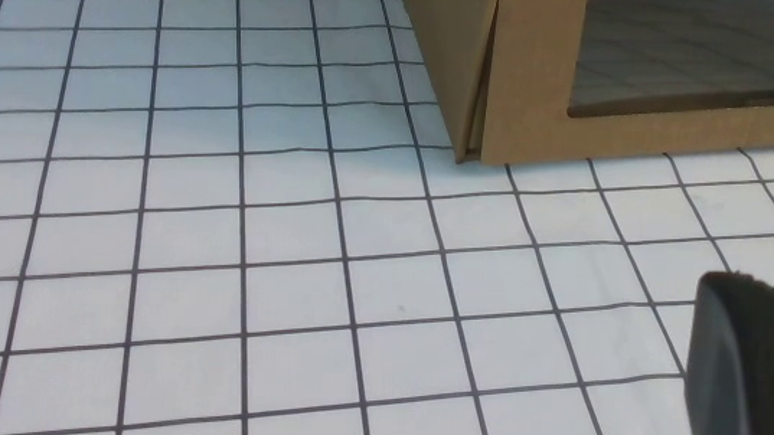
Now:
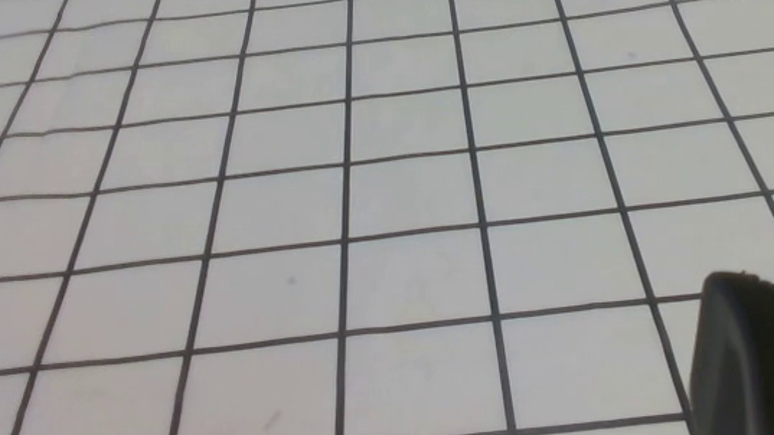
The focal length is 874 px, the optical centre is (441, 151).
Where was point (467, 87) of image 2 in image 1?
[247, 336]
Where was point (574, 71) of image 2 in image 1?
[348, 324]
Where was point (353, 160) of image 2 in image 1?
[126, 423]
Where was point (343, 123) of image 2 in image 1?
[120, 374]
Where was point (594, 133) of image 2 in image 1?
[359, 402]
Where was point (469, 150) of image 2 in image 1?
[241, 417]
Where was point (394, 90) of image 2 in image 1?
[175, 334]
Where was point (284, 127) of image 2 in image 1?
[59, 375]
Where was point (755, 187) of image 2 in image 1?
out of view
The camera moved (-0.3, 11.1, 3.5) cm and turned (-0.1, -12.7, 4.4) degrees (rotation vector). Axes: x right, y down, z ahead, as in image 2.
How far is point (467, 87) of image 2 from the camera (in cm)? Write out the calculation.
In image 1: (247, 336)
Lens distortion: small
With the camera's turn undone = (247, 336) rotated by (0.1, 12.7, -4.4) degrees = (458, 337)
Parallax in y = 337 - 87 = 250 px
Pixels from centre = 337 - 151 = 186 px
Depth = (focal length × move down - pixels from centre × move ahead) / parallax = (874 × 11.1 - 186 × 3.5) / 250 = (9701.4 - 651) / 250 = 9050.4 / 250 = 36.2 cm
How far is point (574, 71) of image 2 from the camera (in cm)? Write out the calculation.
In image 1: (348, 324)
Lens distortion: small
With the camera's turn undone = (348, 324) rotated by (0.1, 12.7, -4.4) degrees = (556, 322)
Parallax in y = 322 - 71 = 251 px
Pixels from centre = 322 - 151 = 171 px
Depth = (focal length × move down - pixels from centre × move ahead) / parallax = (874 × 11.1 - 171 × 3.5) / 251 = (9701.4 - 598.5) / 251 = 9102.9 / 251 = 36.3 cm
